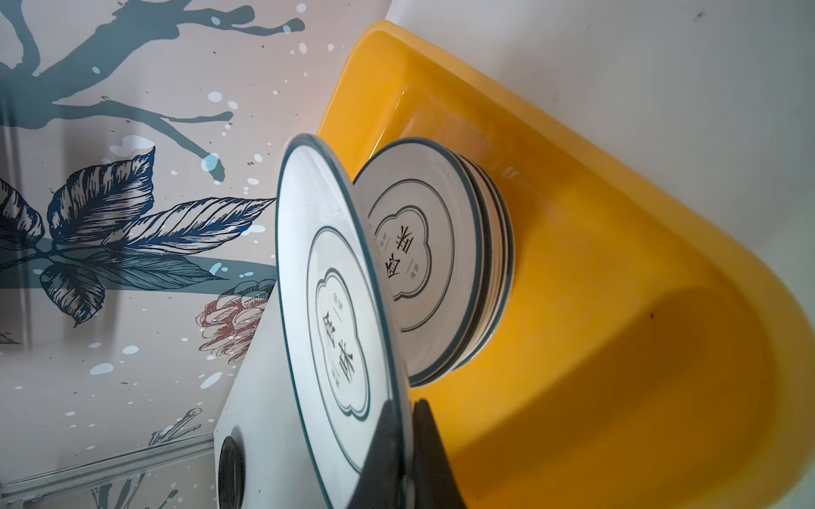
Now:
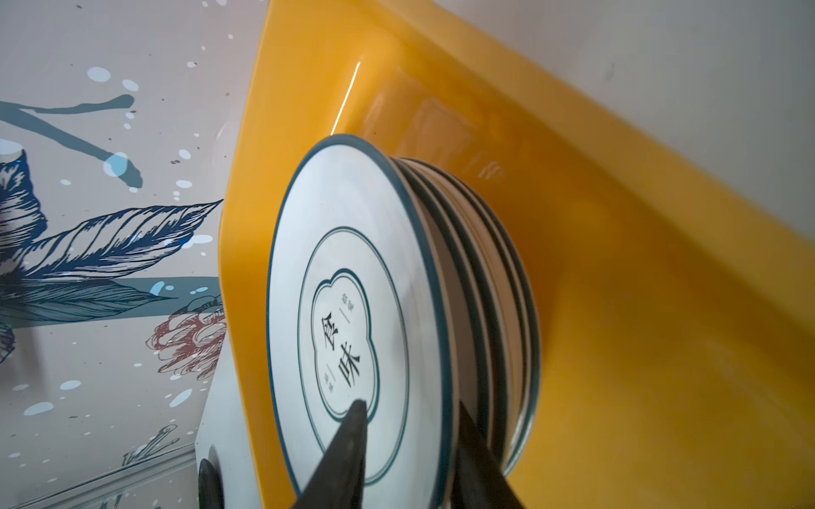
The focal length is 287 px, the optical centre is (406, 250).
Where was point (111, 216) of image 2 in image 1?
[197, 203]
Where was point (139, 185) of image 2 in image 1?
[222, 179]
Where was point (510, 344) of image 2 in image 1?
[493, 227]
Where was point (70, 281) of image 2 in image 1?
[155, 254]
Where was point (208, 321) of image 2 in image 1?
[248, 305]
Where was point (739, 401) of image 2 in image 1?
[615, 258]
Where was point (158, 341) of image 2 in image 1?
[205, 319]
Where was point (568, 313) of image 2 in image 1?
[532, 233]
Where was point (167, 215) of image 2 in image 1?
[235, 206]
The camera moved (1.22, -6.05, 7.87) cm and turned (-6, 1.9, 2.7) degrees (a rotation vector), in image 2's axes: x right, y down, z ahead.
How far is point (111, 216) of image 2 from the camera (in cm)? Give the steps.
Match in image 1: (197, 203)
Lens distortion: small
Corrected for the turn = (197, 203) rotated by (6, -1.9, -2.7) degrees = (174, 181)
Shift in x = 174 - 111 = 63 px
Pixels from centre = 174 - 406 = -232 px
Depth = (focal length · move right - pixels from centre · move ahead) / shift = (287 · 1.22 - (-232) · 7.87) / 63 = (350.14 - (-1825.84)) / 63 = 2175.98 / 63 = 34.5 cm
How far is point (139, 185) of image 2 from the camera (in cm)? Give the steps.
Match in image 1: (222, 179)
Lens distortion: small
Corrected for the turn = (222, 179) rotated by (6, -1.9, -2.7) degrees = (198, 154)
Shift in x = 198 - 139 = 59 px
Pixels from centre = 198 - 406 = -208 px
Depth = (focal length · move right - pixels from centre · move ahead) / shift = (287 · 1.22 - (-208) · 7.87) / 59 = (350.14 - (-1636.96)) / 59 = 1987.1 / 59 = 33.7 cm
